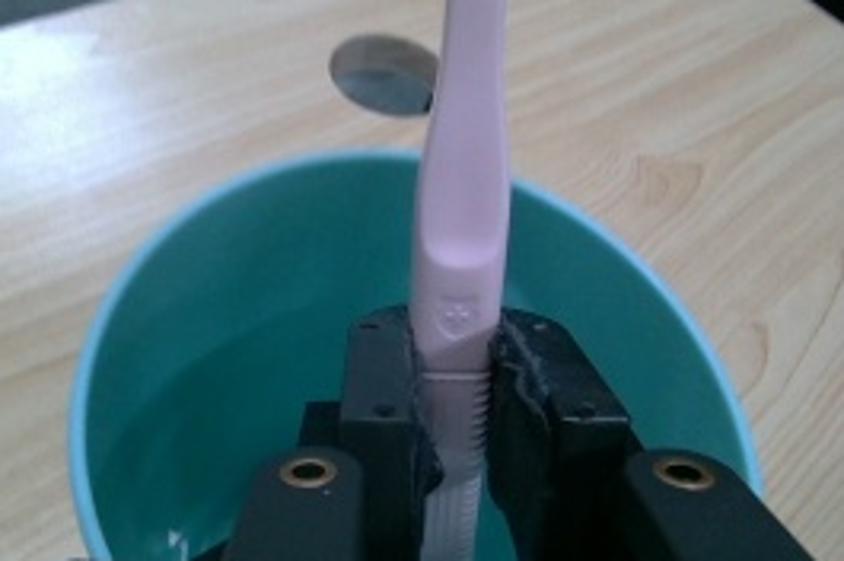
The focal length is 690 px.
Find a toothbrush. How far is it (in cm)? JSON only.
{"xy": [460, 247], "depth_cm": 9.5}
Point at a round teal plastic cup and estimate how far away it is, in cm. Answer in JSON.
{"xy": [275, 259], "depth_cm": 12.3}
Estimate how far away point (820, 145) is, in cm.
31.4
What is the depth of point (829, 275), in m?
0.269
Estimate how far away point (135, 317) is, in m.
0.097
